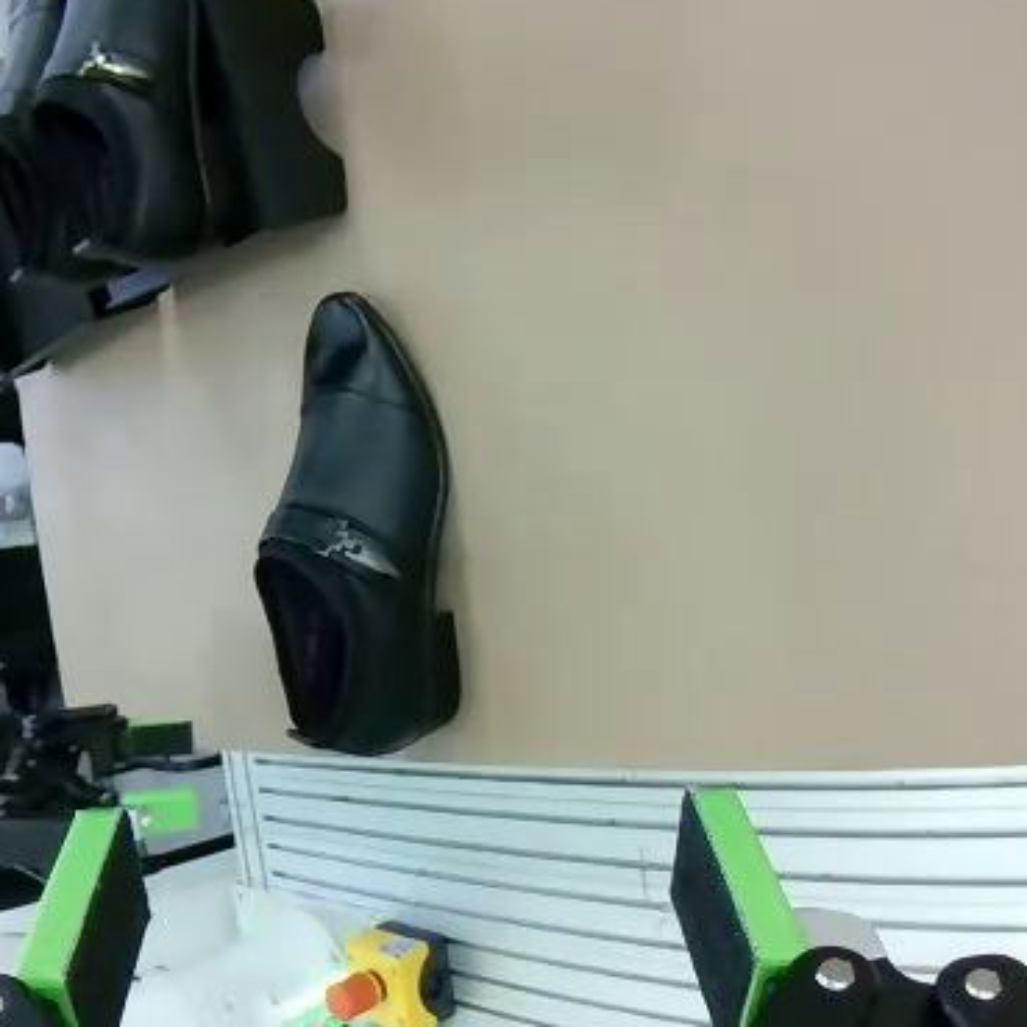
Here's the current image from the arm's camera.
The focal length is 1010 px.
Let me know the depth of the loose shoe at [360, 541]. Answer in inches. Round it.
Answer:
Roughly 22 in from the viewpoint.
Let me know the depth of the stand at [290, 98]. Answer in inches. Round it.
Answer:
Roughly 24 in from the viewpoint.
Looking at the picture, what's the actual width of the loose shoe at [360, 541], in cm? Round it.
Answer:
10 cm
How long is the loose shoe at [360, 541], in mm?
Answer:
Roughly 271 mm at its longest.
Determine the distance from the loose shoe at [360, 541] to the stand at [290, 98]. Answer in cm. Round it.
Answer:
Around 29 cm, point to point.
